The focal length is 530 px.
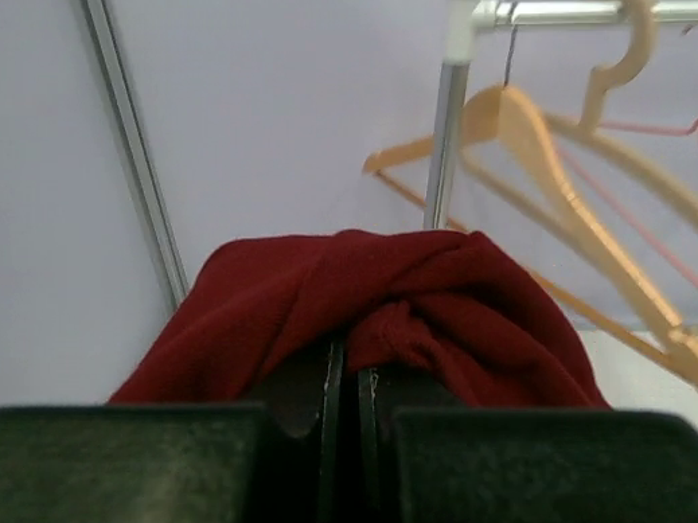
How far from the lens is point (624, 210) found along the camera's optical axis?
0.669m

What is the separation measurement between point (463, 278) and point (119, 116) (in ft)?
2.042

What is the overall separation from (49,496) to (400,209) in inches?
27.00

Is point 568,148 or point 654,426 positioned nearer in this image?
point 654,426

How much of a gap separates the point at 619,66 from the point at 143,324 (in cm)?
61.8

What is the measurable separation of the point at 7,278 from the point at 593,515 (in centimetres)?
53.3

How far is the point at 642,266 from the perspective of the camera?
71.7cm

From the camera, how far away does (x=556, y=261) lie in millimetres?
727

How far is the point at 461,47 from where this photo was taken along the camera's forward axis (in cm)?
38.2

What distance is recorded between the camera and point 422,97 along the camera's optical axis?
2.008 feet

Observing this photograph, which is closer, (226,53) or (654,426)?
(654,426)

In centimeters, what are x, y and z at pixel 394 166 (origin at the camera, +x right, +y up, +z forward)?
(5.9, 12.2, 66.6)

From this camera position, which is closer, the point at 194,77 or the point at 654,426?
the point at 654,426

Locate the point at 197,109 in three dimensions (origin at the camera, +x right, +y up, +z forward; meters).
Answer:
(-0.190, 0.190, 0.653)

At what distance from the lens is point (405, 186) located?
681 mm

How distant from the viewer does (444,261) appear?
0.341 feet

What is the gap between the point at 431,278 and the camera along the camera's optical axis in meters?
0.103

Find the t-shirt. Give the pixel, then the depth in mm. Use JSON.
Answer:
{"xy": [440, 312], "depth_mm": 102}
